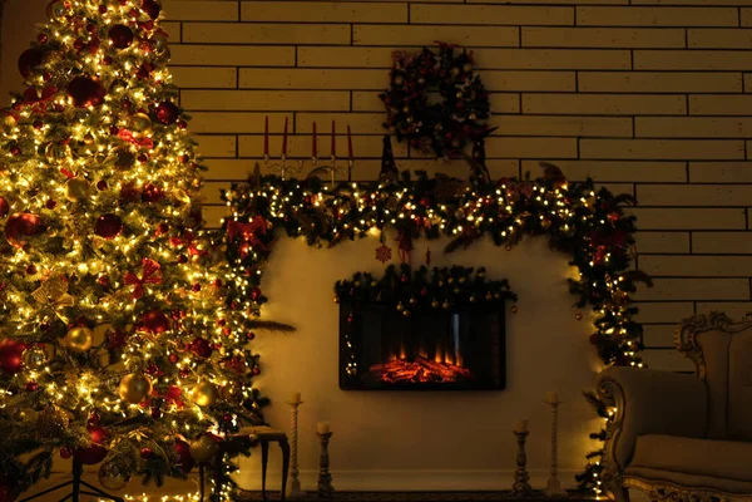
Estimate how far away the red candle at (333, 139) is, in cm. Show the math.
Endpoints: (333, 120), (333, 159)
Real size ≈ 27.7 cm
Apparent size = 159 - 120 = 39 px
Focal length ≈ 1000 px
Depth = focal length * real size / apparent size = 1000 * 27.7 / 39 = 710.3 cm
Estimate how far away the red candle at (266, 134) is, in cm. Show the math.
Endpoints: (266, 115), (266, 159)
Real size ≈ 31.0 cm
Apparent size = 159 - 115 = 44 px
Depth = focal length * real size / apparent size = 1000 * 31.0 / 44 = 704.5 cm
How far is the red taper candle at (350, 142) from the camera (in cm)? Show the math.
Endpoints: (348, 124), (351, 161)
Real size ≈ 25.8 cm
Apparent size = sqrt((351 - 348)^2 + (161 - 124)^2) = 37 px
Depth = focal length * real size / apparent size = 1000 * 25.8 / 37 = 697.3 cm
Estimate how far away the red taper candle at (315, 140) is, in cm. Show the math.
Endpoints: (314, 121), (314, 160)
Real size ≈ 26.4 cm
Apparent size = 160 - 121 = 39 px
Depth = focal length * real size / apparent size = 1000 * 26.4 / 39 = 676.9 cm
